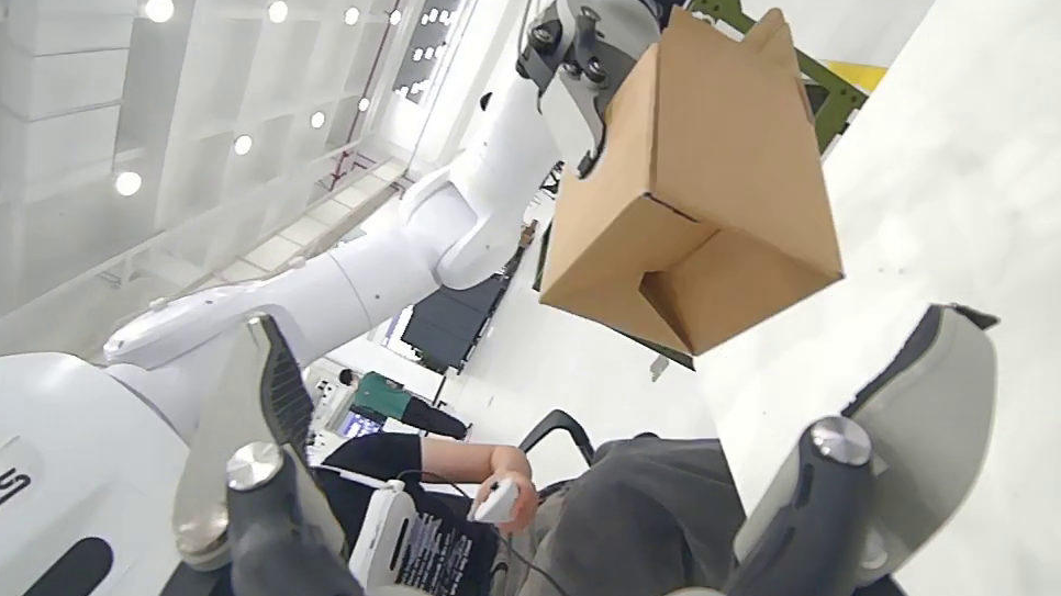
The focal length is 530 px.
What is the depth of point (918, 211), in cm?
42.7
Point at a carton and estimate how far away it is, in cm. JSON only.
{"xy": [701, 226], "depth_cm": 17.9}
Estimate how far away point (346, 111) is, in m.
5.897
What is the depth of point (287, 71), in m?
4.841
